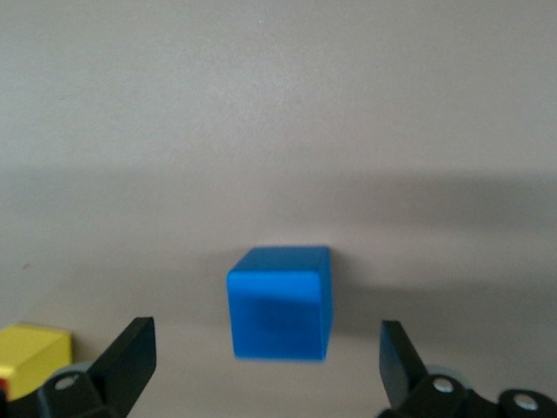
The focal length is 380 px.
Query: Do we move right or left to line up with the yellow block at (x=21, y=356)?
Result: left
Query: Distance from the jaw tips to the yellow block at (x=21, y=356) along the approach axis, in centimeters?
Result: 8.0
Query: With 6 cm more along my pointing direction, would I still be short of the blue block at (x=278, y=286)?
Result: No.
